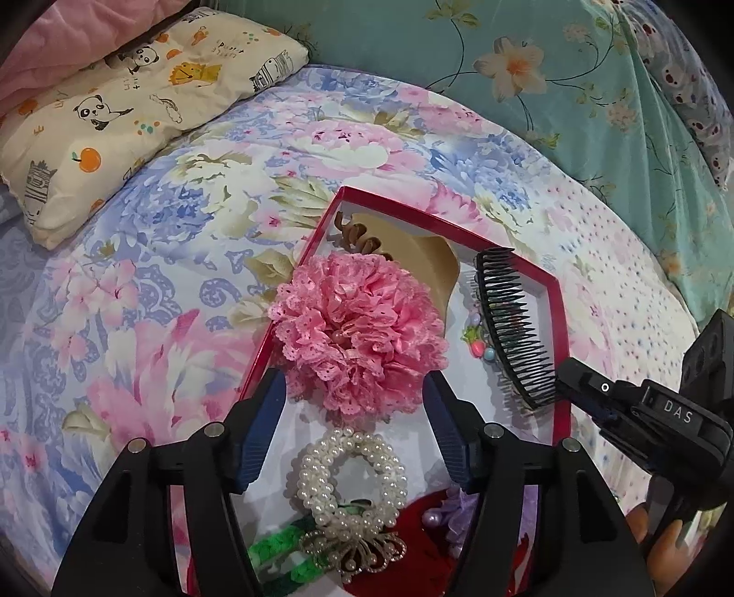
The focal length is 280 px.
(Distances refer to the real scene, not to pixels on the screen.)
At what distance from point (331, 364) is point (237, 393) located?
5.9 centimetres

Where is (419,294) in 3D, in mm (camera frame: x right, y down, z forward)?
(34, -4, 143)

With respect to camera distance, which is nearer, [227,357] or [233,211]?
[227,357]

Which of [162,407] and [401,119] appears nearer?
[162,407]

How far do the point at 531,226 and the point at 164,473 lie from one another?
0.386 meters

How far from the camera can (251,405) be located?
0.284 ft

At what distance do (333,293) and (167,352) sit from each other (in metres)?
0.109

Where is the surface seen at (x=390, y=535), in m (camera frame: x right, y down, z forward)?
(0.018, 0.115, 0.104)

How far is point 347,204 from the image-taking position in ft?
0.706

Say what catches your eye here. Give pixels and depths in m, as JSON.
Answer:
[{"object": "pink scrunchie", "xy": [362, 330], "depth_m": 0.135}, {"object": "red box", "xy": [562, 350], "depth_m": 0.184}, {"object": "bed", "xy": [183, 230], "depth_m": 0.183}]

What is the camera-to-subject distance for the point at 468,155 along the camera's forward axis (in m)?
0.319

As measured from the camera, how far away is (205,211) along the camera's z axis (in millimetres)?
195

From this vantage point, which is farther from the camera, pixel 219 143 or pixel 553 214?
pixel 553 214

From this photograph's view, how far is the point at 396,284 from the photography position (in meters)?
0.145

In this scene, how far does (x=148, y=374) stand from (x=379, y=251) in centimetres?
16.6

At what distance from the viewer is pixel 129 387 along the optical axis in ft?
0.413

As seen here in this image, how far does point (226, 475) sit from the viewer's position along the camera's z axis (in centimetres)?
6.0

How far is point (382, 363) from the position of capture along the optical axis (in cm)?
13.6
